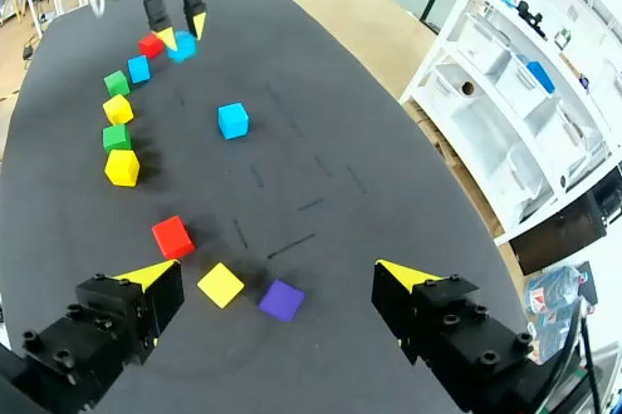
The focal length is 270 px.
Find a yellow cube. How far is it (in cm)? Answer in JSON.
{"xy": [219, 284], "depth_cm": 21.2}
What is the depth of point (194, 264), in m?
0.244
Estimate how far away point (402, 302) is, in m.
0.080
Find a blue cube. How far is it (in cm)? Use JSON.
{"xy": [233, 117], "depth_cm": 31.3}
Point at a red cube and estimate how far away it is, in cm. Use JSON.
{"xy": [171, 236], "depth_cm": 22.6}
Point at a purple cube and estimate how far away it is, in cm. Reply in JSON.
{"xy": [283, 299], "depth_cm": 21.5}
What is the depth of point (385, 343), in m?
0.231
